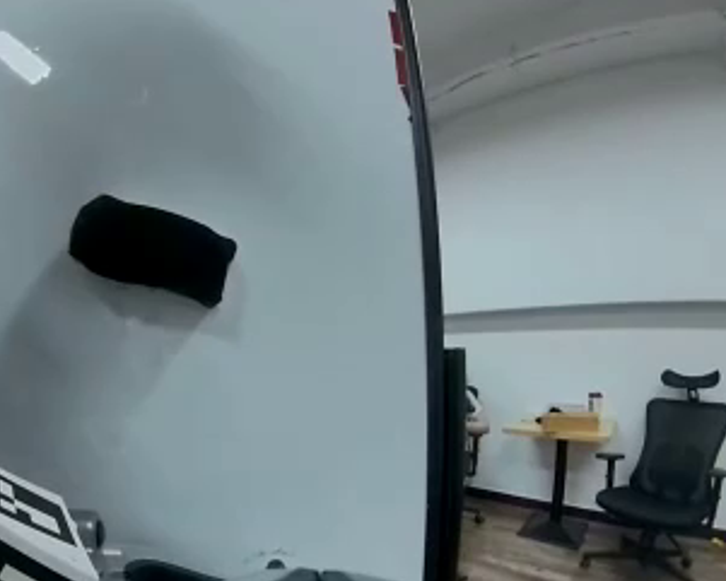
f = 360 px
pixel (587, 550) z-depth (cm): 160.8
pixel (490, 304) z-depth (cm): 263.8
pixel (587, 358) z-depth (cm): 217.0
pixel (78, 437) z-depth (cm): 21.1
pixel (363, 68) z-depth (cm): 38.4
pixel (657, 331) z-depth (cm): 193.2
